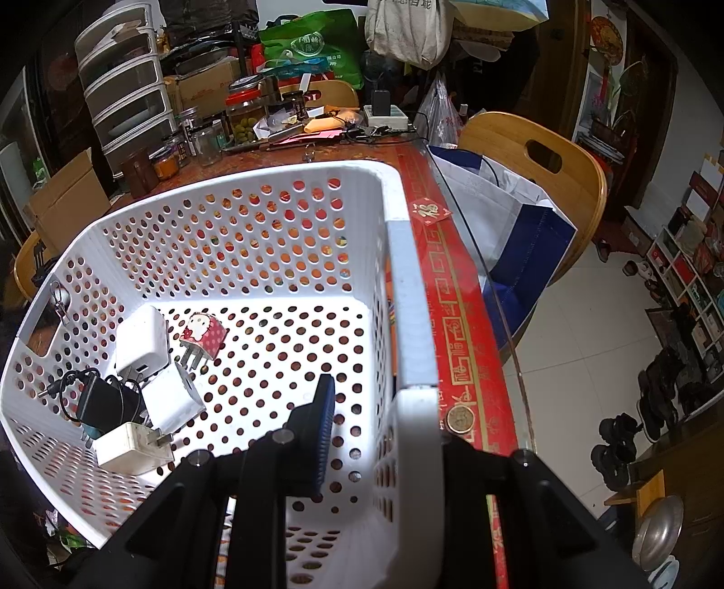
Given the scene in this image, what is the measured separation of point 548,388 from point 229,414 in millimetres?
1208

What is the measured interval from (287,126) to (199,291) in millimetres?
504

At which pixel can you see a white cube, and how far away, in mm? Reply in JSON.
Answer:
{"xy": [140, 342], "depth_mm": 185}

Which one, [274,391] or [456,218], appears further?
[456,218]

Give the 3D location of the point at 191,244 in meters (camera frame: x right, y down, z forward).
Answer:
(-0.142, -0.057, 0.200)

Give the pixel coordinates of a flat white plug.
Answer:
(131, 449)

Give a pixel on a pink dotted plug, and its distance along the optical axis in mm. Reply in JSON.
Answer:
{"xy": [202, 338], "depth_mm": 201}

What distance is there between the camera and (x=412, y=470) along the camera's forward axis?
6.2 centimetres

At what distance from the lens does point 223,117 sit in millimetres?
521

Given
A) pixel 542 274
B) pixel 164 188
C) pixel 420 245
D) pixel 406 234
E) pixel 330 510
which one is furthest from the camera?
pixel 164 188

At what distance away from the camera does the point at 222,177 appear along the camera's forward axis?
0.163 metres

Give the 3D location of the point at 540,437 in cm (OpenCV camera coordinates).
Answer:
(70.6, 49.0, 83.2)

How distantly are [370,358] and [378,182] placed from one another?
0.402ft

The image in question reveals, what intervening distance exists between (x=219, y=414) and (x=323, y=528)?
110mm

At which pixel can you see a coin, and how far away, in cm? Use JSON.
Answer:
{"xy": [460, 419], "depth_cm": 18.1}

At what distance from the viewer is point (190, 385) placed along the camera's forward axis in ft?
0.603

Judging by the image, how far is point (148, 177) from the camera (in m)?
0.477

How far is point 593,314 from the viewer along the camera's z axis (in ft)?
3.787

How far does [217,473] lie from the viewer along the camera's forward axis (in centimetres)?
6.9

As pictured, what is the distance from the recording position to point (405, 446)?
65 mm

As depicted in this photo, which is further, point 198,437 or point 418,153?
point 418,153
